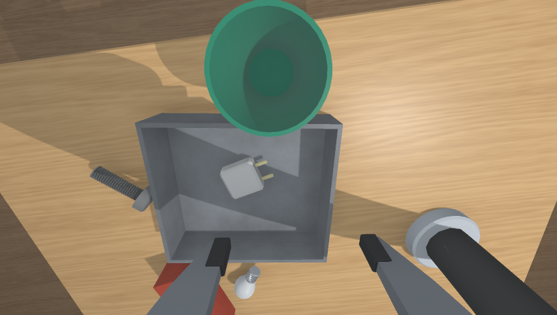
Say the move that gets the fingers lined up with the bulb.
4.9 cm left, then 20.0 cm down

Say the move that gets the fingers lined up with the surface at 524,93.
26.9 cm right, then 5.7 cm up

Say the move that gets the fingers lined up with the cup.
1.5 cm left, then 8.3 cm up

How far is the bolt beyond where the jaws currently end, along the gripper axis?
14.5 cm

